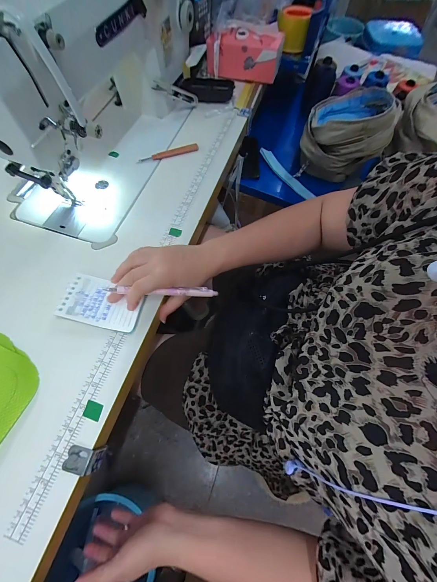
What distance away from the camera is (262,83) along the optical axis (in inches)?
23.63

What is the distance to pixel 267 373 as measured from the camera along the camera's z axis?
1.055ft

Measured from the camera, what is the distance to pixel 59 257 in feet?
1.536

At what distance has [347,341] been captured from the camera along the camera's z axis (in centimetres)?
23.8

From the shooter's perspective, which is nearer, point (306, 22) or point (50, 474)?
point (50, 474)

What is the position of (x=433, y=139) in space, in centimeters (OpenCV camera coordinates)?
(46.5, -32.8, 54.2)

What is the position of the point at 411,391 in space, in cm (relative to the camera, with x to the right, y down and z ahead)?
(14.7, 7.7, 19.1)

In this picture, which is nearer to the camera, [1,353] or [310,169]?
[1,353]

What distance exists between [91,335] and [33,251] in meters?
0.236

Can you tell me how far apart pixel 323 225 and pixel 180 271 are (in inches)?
8.94

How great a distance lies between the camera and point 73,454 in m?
0.279

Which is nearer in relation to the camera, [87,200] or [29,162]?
[29,162]

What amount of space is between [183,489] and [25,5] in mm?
1191

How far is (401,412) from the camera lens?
7.36 inches

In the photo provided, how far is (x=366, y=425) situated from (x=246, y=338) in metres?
0.165

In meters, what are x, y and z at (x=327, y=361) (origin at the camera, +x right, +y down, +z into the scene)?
(0.108, 0.070, 0.249)

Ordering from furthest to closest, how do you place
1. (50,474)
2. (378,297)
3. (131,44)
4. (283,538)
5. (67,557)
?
(67,557) → (131,44) → (283,538) → (50,474) → (378,297)

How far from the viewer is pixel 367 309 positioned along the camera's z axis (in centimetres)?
23.0

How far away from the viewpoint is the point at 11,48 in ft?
0.800

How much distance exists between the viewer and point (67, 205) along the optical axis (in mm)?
432

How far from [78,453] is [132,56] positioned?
1.996ft

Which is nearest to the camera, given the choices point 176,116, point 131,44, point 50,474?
point 50,474

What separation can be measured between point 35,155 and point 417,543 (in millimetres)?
496
